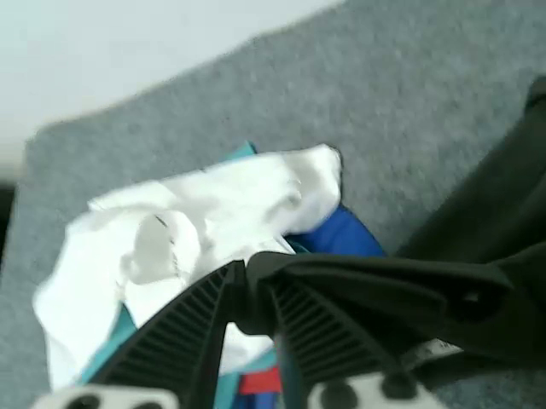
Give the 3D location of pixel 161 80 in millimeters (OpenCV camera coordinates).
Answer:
(-142, -161, 499)

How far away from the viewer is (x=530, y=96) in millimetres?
275

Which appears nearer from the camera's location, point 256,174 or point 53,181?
point 256,174

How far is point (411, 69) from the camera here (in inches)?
13.99

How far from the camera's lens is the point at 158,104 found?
0.485m

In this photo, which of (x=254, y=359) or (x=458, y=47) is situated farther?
(x=458, y=47)

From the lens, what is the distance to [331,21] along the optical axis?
41.9cm

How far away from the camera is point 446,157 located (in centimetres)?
31.3

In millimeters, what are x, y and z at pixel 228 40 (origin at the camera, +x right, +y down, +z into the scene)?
(-51, -196, 458)

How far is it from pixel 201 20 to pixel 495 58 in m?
0.300

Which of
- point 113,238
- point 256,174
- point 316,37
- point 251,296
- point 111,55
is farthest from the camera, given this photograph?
point 111,55

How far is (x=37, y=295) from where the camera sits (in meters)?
0.285

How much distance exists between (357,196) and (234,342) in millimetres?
158

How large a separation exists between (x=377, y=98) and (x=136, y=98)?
318mm

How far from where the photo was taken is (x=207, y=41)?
0.457 m

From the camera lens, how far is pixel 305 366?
84mm

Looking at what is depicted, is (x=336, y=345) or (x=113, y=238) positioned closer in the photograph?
(x=336, y=345)

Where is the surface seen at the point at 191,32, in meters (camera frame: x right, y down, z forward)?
(-0.092, -0.199, 0.445)

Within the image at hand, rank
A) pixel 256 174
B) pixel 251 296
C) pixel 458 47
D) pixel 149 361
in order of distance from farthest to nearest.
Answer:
pixel 458 47
pixel 256 174
pixel 251 296
pixel 149 361

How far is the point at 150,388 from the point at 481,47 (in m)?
0.374

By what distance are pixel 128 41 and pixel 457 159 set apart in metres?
0.377

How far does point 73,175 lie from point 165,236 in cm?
29.3

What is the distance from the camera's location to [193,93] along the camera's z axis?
1.531 feet
